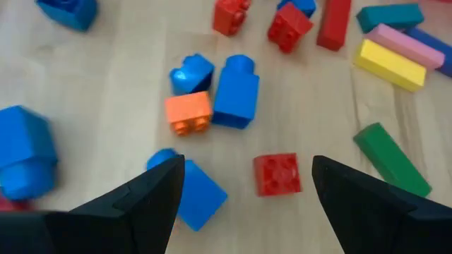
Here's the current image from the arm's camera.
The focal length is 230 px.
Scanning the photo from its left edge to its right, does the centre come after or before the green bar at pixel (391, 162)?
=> before
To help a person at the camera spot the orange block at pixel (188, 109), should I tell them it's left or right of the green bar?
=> left
